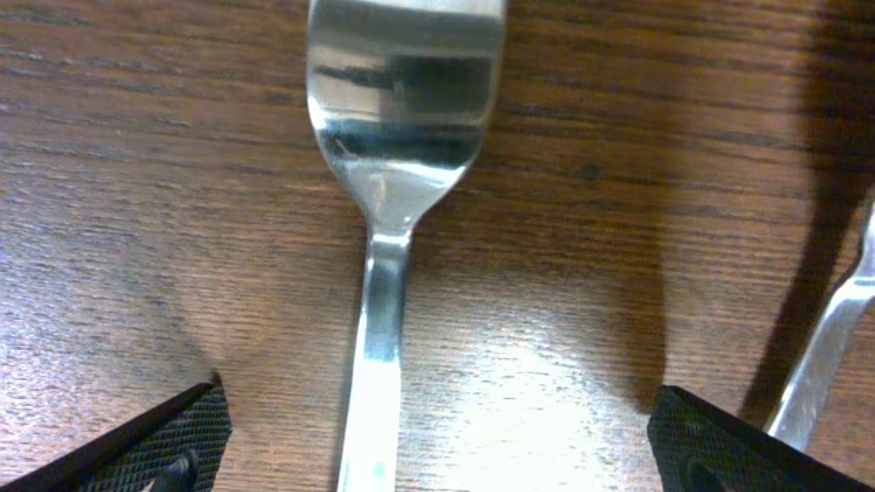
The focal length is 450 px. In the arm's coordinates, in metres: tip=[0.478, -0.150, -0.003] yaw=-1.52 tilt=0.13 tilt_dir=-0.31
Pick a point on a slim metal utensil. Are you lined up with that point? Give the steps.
Slim metal utensil: pixel (402, 53)
Spot straight below the gripper: (432, 396)
Offset right in the picture ≈ -0.006 m
Offset up in the picture ≈ 0.068 m
Picture right, in the arm's axes = (cos(yaw), sin(yaw)) = (cos(-1.52), sin(-1.52)) = (0.051, -0.999)
Picture up, in the arm's axes = (-sin(yaw), cos(yaw)) = (0.999, 0.051)
Move = offset right × picture right + offset up × picture up = -0.006 × (0.051, -0.999) + 0.068 × (0.999, 0.051) = (0.068, 0.009) m
Goal = tip + move = (0.478, -0.150) + (0.068, 0.009) = (0.546, -0.141) m
Length of the move = √(0.068² + 0.009²) = 0.069 m
Lined up (within 0.02 m)? 0.069 ≥ 0.02, so no
